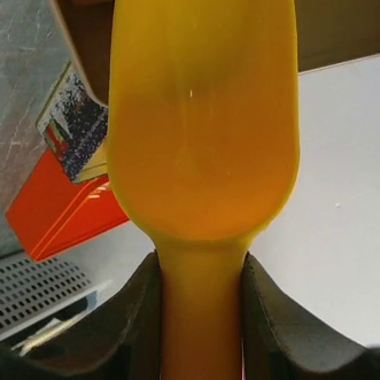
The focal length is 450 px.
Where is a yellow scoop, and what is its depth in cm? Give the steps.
Pixel: (201, 88)
Opposite edges: (114, 190), (291, 190)
Size in pixels = 291 - 114 = 177 px
Real size ≈ 4.8 cm
Depth = focal length * real size / size in pixels = 450 * 4.8 / 177 = 12.2 cm
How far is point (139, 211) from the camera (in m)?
0.120
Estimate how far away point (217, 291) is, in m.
0.121
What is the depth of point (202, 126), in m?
0.123
